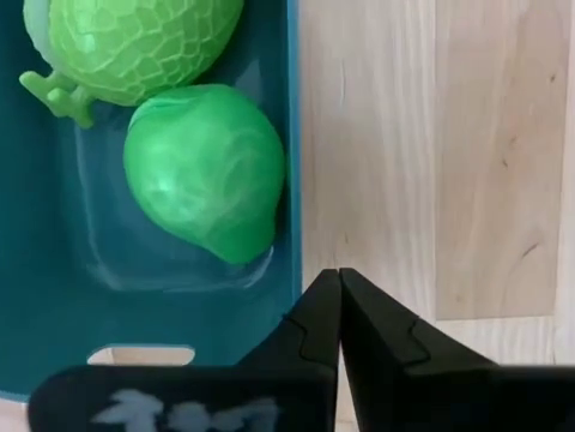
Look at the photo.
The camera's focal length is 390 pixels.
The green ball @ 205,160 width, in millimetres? 49 millimetres
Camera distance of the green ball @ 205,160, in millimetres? 110 millimetres
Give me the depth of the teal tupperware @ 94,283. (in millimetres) 154 millimetres
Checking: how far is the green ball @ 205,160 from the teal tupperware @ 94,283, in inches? 3.2 inches
